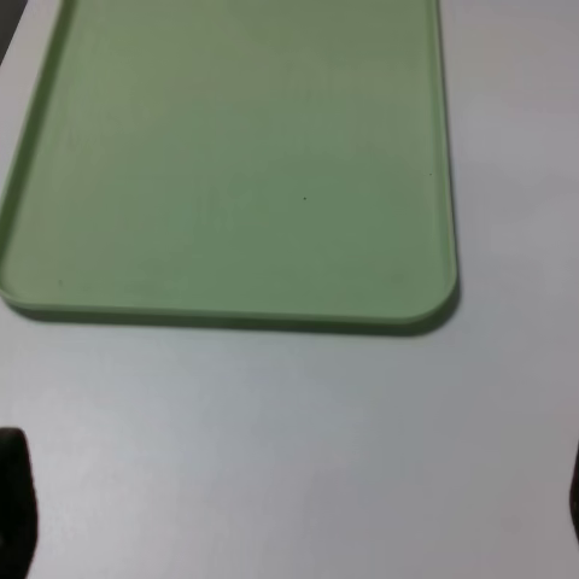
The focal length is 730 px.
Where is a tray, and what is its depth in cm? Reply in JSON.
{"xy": [233, 162], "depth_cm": 44.8}
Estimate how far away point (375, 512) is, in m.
0.34
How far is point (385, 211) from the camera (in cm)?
42.6
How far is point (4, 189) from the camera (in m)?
0.43
